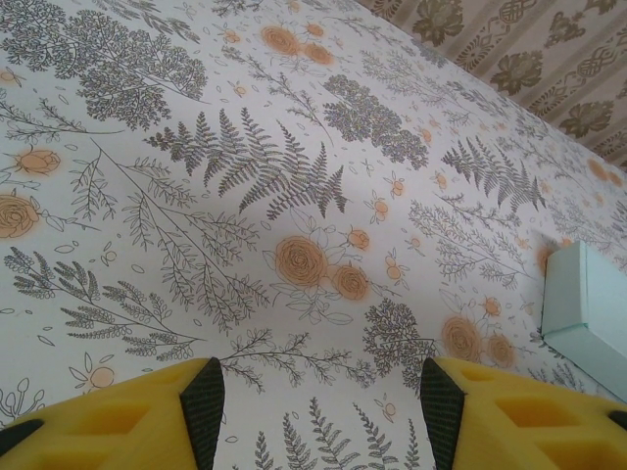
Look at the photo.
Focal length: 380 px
Please say whether the light-blue box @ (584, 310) lies to the right of the robot's hand. Return a boolean.

true

how much further does the gripper need to advance to be level with the light-blue box

0.194 m

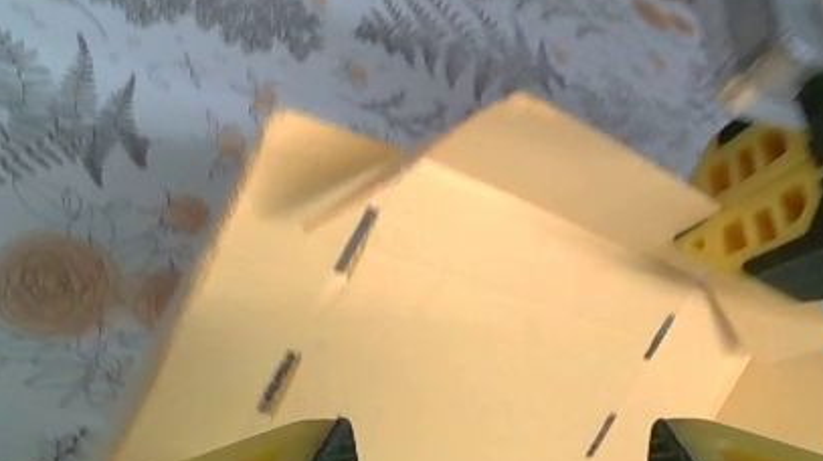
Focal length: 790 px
how much further does the gripper need to advance to be level with the paper box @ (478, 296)

0.129 m

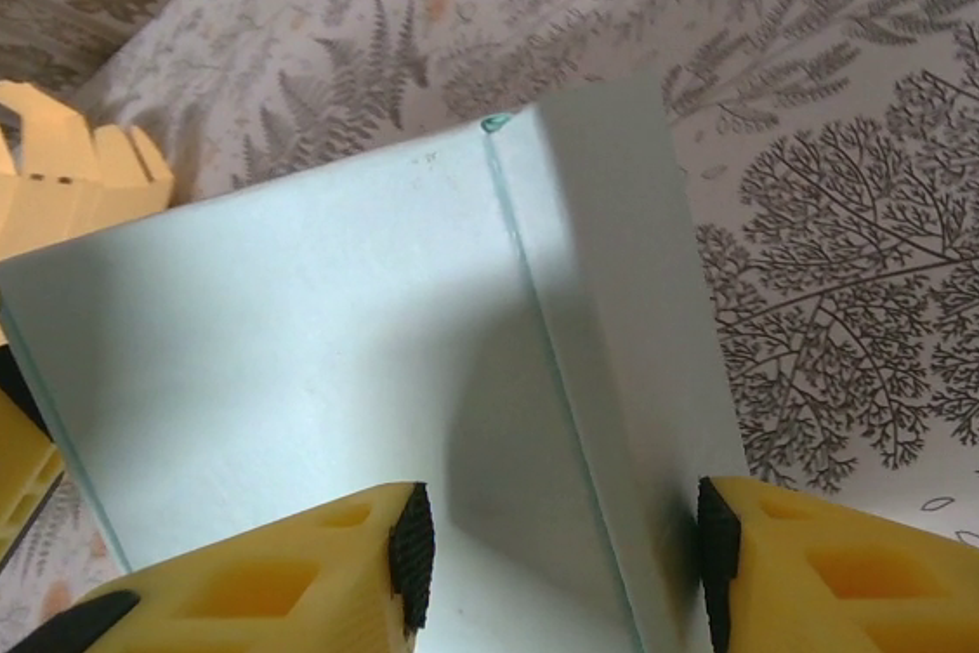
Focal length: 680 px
how much further does the gripper need to advance to be level with the pale teal paper box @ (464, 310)

0.013 m

